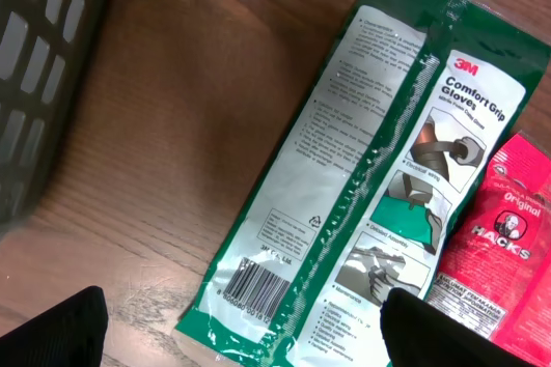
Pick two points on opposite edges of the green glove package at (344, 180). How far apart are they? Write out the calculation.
Physical span ≈ 12.6 cm
Edge pixels: (280, 145), (446, 236)
Span in pixels = √((446 - 280)² + (236 - 145)²) = 189 px
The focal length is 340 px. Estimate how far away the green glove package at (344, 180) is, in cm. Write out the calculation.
Distance = focal length × physical span / span in pixels = 340 × 12.6 / 189 = 22.7 cm
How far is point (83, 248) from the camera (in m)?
0.231
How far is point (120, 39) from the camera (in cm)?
23.2
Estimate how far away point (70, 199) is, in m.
0.230
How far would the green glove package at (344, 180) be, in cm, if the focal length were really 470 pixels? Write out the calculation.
Distance = focal length × physical span / span in pixels = 470 × 12.6 / 189 = 31.3 cm
